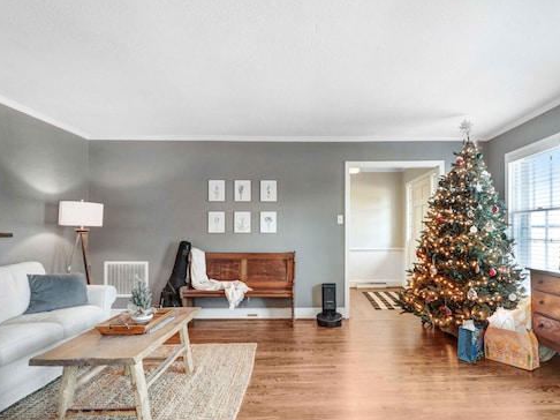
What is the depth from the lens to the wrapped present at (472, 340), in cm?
280.3
